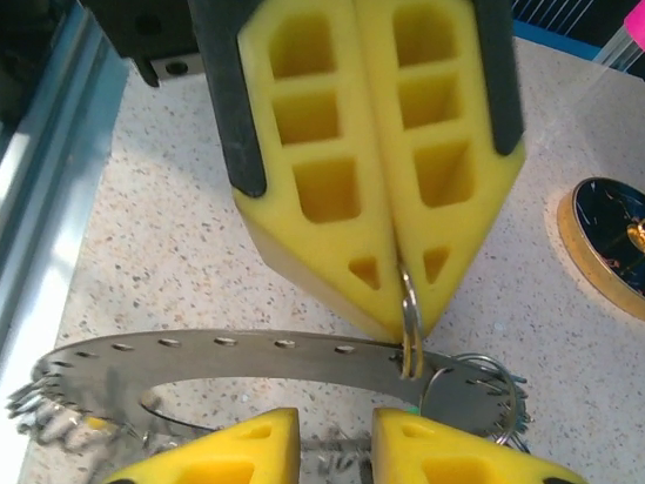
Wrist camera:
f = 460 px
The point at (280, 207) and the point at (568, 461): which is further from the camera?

The point at (568, 461)

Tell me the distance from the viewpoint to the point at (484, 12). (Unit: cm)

7.7cm

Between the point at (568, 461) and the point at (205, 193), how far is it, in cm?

29.6cm

